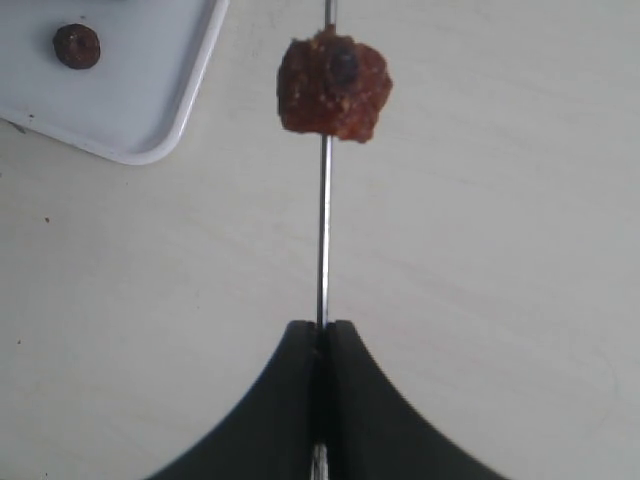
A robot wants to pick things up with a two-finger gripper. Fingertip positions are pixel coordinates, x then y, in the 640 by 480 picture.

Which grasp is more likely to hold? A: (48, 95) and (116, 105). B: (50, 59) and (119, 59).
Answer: B

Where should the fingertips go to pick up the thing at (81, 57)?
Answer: [[68, 86], [103, 15]]

